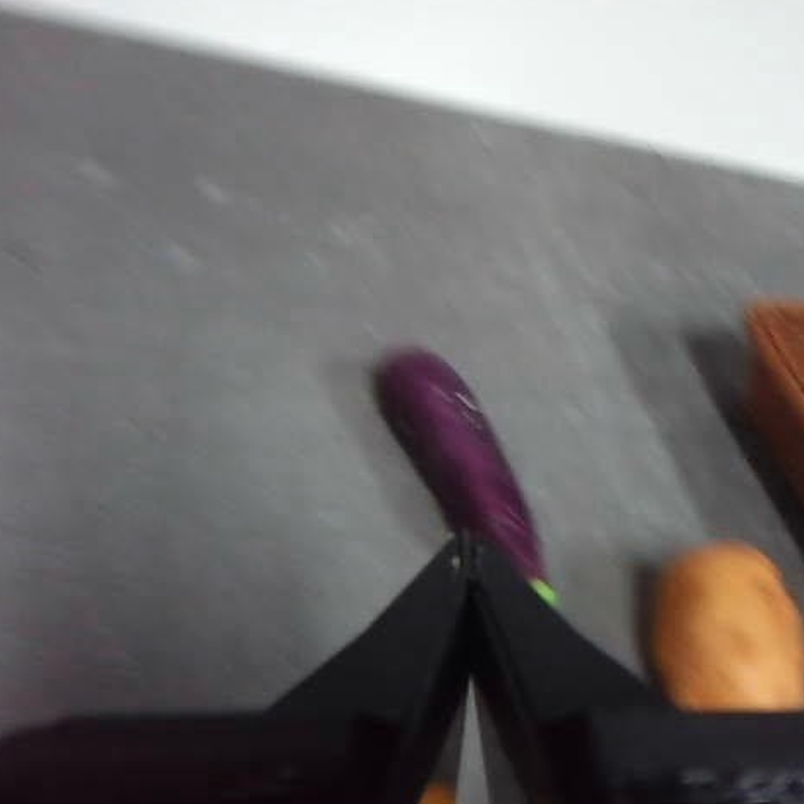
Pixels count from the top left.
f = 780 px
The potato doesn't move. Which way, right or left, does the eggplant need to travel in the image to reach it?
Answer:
right
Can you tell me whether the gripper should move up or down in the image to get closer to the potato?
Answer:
down
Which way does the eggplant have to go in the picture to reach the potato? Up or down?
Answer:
down
